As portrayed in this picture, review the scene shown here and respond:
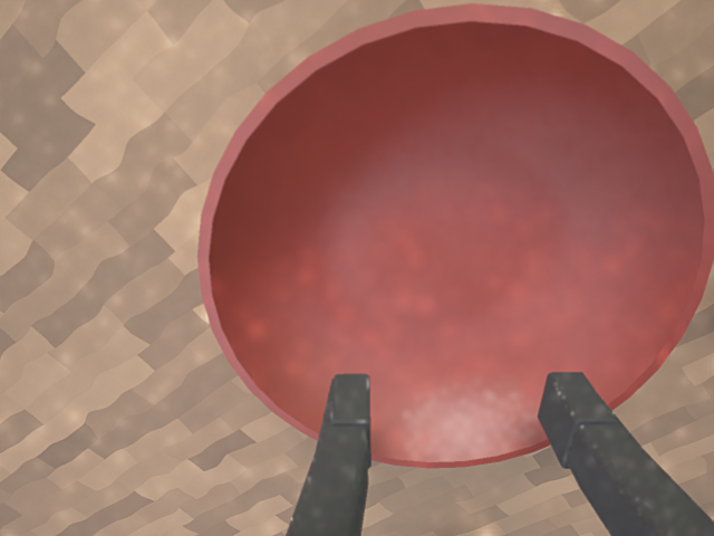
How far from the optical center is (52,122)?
0.12 m

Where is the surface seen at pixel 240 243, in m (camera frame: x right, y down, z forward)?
(-0.033, -0.007, 0.115)

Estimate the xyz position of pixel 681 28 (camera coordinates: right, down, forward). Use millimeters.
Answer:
(85, -63, 107)

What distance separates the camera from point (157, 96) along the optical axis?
0.390 ft

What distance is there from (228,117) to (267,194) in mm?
29

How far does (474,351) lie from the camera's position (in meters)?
0.15

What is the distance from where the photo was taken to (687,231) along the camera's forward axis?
102 mm

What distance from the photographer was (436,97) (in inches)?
4.15

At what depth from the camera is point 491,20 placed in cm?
8.1

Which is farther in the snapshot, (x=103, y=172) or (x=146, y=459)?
(x=146, y=459)

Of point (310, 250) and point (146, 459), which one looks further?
point (146, 459)

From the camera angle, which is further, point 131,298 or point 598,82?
point 131,298

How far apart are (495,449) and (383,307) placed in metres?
0.06

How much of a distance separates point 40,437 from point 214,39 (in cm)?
18.7

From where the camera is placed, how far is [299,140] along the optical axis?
0.347 ft

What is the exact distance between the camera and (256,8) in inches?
4.27

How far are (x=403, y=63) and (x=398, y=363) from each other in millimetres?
99

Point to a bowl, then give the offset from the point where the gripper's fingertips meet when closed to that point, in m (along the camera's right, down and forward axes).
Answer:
(457, 229), offset (0.007, -0.045, 0.023)
